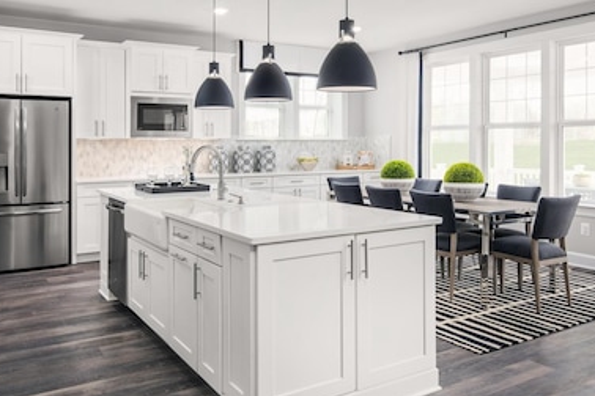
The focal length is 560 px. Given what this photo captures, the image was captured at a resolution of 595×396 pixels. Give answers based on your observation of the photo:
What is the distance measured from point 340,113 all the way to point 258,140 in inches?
58.2

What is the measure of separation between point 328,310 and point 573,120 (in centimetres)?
453

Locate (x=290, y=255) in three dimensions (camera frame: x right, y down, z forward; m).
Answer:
(-0.03, 0.25, 2.47)

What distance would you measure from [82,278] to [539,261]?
397 cm

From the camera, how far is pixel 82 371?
3178 mm

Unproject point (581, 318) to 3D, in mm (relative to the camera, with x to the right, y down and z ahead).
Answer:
(2040, 858, 4186)

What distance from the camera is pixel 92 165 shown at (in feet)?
21.2

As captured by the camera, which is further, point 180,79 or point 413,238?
point 180,79

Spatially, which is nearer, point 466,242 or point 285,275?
point 285,275

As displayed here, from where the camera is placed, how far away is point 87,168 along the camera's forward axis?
644cm

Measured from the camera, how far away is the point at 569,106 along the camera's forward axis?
19.6ft

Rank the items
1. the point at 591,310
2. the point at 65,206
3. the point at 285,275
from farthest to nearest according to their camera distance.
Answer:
the point at 65,206, the point at 591,310, the point at 285,275

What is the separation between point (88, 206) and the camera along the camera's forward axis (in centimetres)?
601

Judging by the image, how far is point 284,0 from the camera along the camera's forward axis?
211 inches

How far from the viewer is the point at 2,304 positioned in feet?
14.6

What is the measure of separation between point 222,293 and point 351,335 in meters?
0.63

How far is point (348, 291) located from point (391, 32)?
501 centimetres

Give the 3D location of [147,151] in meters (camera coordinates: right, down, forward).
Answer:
(-1.85, -0.57, 6.80)

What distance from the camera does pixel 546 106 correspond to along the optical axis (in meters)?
6.14

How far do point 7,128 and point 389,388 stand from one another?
4.52m

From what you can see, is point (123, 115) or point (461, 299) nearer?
point (461, 299)

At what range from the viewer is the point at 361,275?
8.81ft

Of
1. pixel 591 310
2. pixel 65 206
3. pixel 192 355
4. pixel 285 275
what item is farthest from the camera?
pixel 65 206
